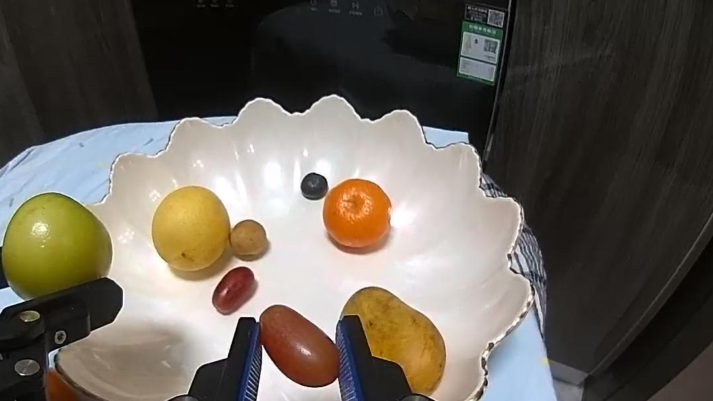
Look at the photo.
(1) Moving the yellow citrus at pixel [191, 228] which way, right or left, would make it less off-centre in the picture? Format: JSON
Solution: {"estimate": "right"}
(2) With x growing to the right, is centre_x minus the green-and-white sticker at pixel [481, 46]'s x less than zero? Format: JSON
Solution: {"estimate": "yes"}
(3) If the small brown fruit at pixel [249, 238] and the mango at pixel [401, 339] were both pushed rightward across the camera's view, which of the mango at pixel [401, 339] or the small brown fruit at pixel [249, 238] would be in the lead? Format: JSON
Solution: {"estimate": "the mango"}
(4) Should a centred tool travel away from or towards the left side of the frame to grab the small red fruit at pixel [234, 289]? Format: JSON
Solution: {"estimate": "towards"}
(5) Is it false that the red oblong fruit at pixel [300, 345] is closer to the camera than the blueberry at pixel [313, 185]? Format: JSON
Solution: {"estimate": "no"}
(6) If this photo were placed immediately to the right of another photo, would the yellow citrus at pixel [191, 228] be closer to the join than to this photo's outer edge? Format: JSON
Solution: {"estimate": "yes"}
